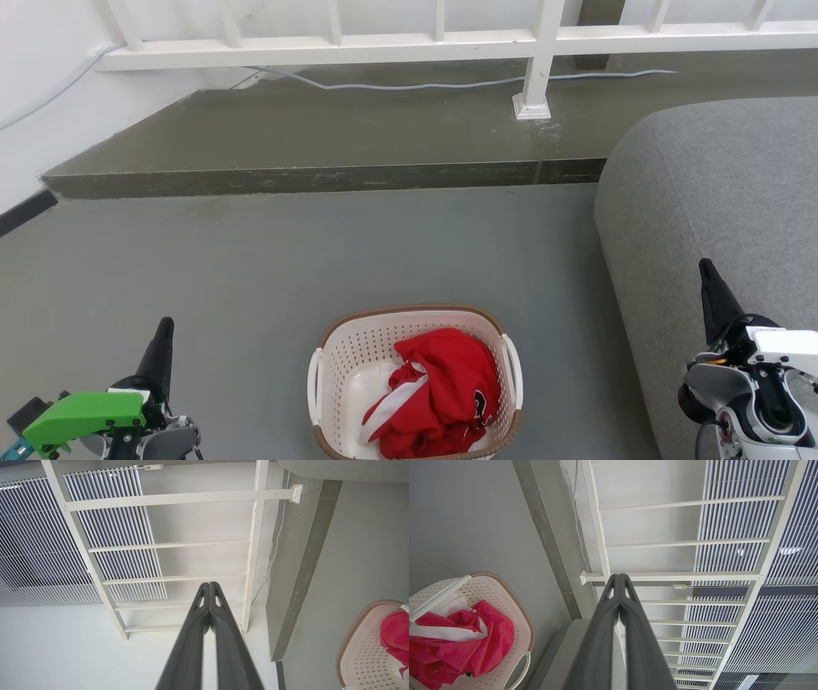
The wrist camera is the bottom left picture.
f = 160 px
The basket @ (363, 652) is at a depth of 383 mm.
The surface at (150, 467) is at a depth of 798 mm.
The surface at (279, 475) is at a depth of 820 mm.
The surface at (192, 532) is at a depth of 1002 mm.
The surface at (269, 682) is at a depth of 1035 mm.
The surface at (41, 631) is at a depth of 1190 mm.
